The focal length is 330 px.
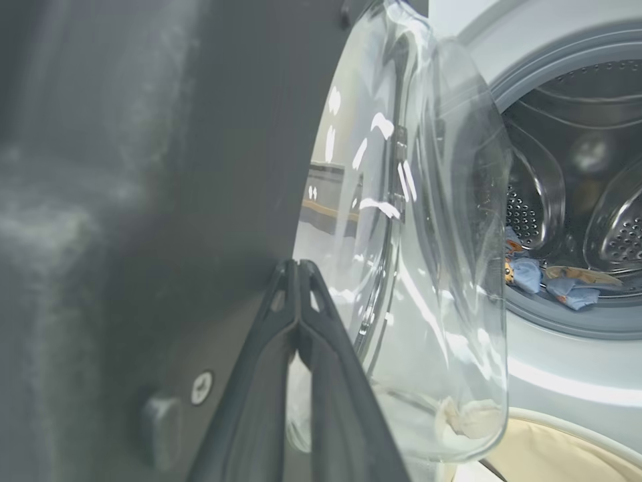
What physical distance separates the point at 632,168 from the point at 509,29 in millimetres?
446

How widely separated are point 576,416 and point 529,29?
46.6cm

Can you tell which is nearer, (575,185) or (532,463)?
(532,463)

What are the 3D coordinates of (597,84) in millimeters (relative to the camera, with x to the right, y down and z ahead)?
(489, -276, 571)

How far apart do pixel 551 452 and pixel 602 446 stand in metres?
0.058

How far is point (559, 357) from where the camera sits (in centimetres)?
43.3

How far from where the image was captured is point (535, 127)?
2.135ft

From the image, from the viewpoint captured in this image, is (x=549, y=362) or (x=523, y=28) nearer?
(x=523, y=28)

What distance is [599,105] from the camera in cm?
57.8

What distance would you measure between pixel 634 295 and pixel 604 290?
31 millimetres

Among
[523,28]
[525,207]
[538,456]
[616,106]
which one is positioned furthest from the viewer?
[525,207]

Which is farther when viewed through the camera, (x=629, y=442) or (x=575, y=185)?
(x=575, y=185)

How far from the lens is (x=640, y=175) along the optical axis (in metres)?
0.578

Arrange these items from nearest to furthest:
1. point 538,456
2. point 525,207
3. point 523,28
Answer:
point 523,28, point 538,456, point 525,207

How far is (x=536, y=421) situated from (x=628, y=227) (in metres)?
0.440

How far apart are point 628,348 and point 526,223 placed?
384mm

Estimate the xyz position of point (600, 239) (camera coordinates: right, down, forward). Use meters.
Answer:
(0.553, -0.003, 0.654)

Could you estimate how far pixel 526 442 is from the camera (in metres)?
0.436

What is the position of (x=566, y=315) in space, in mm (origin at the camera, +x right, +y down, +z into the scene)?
(306, 94, 417)

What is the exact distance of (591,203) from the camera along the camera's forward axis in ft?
2.107

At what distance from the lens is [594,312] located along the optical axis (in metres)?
0.403

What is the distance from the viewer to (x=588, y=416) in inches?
16.34

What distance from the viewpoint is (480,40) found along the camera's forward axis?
353 mm
